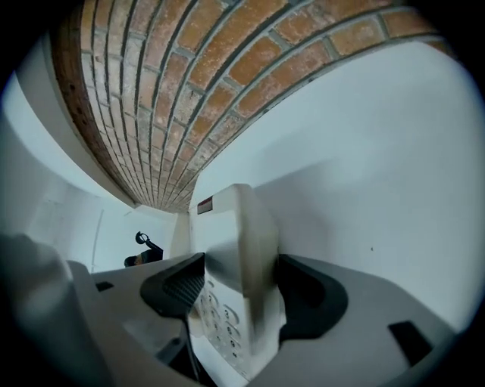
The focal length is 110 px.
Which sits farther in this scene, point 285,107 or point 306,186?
point 285,107

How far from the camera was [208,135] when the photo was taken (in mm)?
310

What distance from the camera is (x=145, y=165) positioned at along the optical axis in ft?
1.607

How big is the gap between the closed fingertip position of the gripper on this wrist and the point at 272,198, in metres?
0.078

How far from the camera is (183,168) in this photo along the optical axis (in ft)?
1.629

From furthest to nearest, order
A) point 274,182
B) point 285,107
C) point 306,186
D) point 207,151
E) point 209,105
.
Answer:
point 207,151 > point 209,105 > point 285,107 > point 274,182 > point 306,186

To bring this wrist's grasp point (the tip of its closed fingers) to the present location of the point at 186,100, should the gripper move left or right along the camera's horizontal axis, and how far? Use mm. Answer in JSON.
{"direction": "left", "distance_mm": 127}

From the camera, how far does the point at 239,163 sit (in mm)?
251

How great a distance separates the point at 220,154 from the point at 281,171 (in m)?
0.282

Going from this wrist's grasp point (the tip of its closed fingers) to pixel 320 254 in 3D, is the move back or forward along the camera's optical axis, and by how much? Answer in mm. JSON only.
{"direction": "back", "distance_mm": 25}

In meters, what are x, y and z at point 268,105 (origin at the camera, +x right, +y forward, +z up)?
(0.056, 0.209, 0.197)

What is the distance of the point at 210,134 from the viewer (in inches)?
12.01

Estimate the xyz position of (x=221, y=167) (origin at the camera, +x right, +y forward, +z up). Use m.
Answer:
(-0.064, 0.330, 0.083)

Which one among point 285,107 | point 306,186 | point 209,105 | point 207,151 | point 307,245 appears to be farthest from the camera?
point 207,151

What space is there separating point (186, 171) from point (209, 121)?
326 millimetres

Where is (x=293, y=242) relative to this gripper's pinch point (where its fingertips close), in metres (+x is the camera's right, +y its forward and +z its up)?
(0.059, 0.000, 0.005)

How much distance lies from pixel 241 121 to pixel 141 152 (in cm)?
46.9

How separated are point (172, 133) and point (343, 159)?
0.419 m

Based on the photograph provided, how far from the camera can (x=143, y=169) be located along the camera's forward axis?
538 millimetres

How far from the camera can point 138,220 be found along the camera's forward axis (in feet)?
5.746

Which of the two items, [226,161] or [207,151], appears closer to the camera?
[226,161]

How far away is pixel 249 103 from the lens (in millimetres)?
212

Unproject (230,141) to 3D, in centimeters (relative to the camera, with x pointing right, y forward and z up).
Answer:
(-4.0, 32.6, 16.3)

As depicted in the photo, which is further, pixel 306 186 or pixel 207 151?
pixel 207 151

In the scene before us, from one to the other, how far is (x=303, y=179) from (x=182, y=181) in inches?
26.28

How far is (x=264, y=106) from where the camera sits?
212 millimetres

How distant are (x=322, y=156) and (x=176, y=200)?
1244 millimetres
